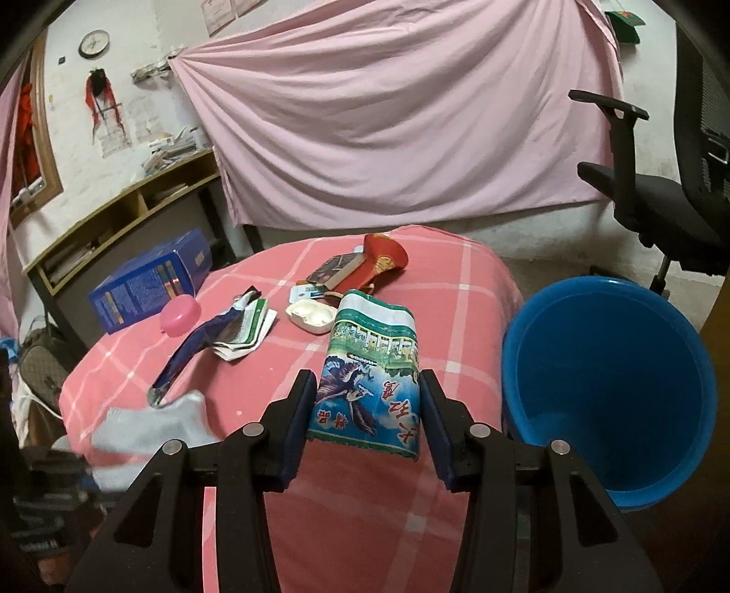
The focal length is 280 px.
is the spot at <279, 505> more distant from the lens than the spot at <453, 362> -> nope
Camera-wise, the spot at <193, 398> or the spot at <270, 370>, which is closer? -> the spot at <193, 398>
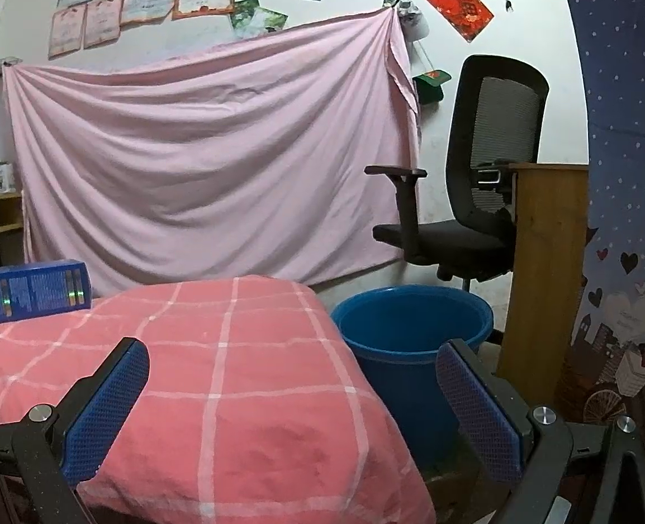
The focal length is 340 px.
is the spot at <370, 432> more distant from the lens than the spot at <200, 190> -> nope
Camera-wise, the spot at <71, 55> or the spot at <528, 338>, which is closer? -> the spot at <528, 338>
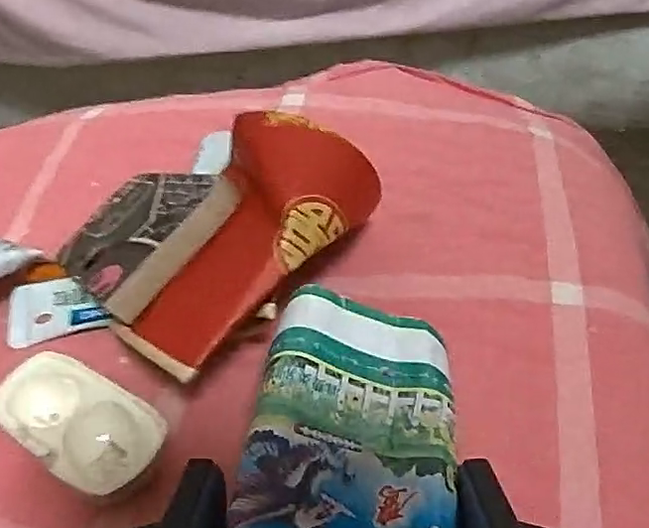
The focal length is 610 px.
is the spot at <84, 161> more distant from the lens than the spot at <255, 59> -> nope
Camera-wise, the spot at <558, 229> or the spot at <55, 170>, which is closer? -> the spot at <558, 229>
